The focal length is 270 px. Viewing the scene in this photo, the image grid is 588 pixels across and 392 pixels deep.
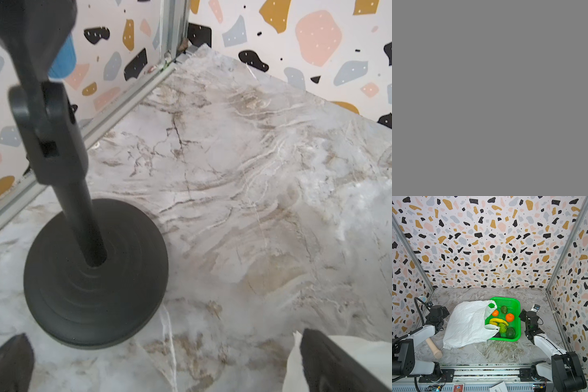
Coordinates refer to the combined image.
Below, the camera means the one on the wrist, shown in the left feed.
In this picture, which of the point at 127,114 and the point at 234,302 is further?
the point at 127,114

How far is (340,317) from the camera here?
0.24m

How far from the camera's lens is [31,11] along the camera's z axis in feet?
0.21

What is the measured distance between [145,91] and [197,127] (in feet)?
0.31

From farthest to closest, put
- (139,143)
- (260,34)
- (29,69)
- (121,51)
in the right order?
1. (260,34)
2. (121,51)
3. (139,143)
4. (29,69)

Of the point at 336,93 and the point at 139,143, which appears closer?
the point at 139,143

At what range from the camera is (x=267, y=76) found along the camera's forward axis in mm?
406

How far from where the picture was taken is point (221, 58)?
0.41m

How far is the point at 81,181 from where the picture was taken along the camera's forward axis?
0.401 feet

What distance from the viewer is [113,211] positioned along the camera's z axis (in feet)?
0.76

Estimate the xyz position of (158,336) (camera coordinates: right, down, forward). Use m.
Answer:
(-0.029, 0.099, 0.204)

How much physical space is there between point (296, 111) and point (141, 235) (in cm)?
26.4

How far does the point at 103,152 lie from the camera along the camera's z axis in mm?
286

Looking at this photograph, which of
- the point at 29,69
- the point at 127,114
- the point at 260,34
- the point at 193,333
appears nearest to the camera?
the point at 29,69

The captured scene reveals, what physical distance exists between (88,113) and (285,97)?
270 millimetres

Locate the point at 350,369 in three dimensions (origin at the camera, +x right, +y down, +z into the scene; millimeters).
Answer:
(37, 39, 71)

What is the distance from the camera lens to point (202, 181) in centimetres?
28.7

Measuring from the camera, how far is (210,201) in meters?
0.28

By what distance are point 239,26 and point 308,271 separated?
0.33 meters

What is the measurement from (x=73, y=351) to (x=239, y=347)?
123 mm

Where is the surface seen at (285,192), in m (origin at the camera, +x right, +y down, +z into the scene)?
(0.092, -0.003, 0.297)

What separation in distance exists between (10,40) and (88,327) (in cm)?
17.3

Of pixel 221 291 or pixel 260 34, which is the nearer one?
pixel 221 291
